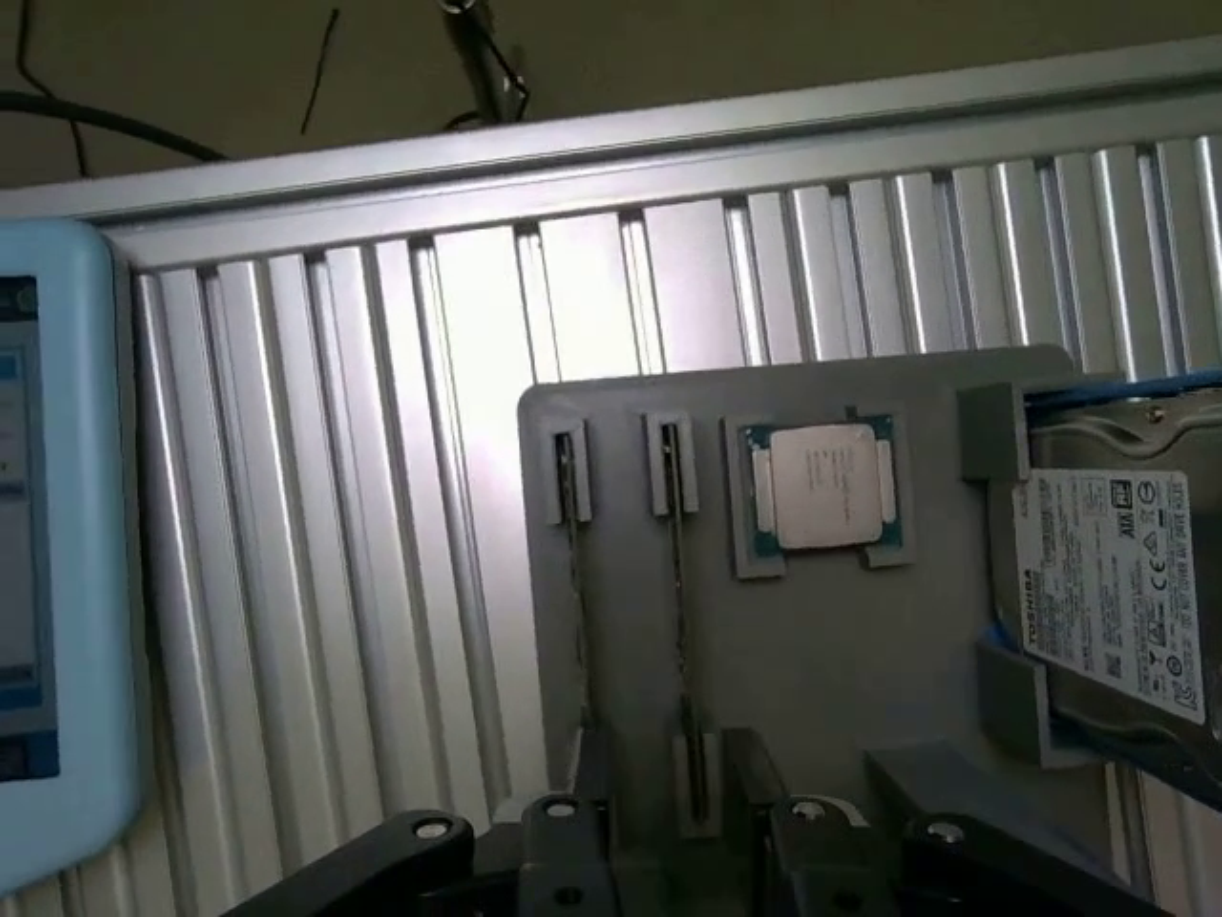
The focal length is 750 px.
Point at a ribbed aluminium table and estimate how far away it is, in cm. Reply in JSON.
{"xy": [380, 478], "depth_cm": 28.0}
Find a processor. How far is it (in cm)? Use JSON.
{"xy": [825, 486], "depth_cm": 26.2}
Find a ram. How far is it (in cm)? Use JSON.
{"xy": [678, 614], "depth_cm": 27.2}
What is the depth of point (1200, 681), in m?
0.179
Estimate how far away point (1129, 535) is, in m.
0.199
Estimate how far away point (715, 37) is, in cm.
116.9
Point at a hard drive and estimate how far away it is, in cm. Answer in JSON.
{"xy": [1127, 593], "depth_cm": 20.2}
